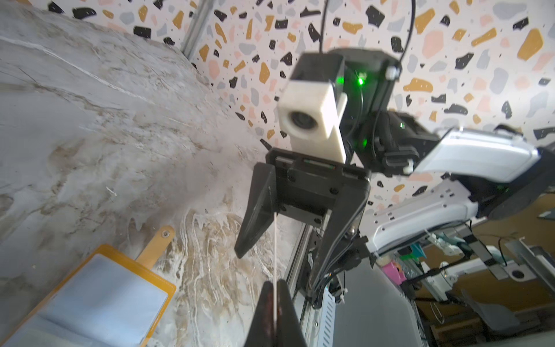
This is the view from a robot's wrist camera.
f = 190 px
**Question:** distance from camera to the surface at column 394, row 168, in centimetres? Digits only.
**Answer:** 23.3

**Question:** Estimate how far from the lens the surface at column 309, row 32 is. [centimetres] Digits only.
**Answer:** 61.8

**Question:** For this image, determine the depth of the surface at column 126, row 138. [centimetres] Digits only.
**Answer:** 34.8

**Question:** The surface at column 126, row 138 is how far from the surface at column 87, row 112, in centimetres? Digits only.
**Answer:** 6.5

**Question:** Need depth of the surface at column 87, row 112 from the camera. [centimetres] Digits only.
**Answer:** 32.7

**Question:** If I'm looking through this camera, how far away is the surface at column 175, row 211, in centimetres? Digits only.
**Answer:** 33.2

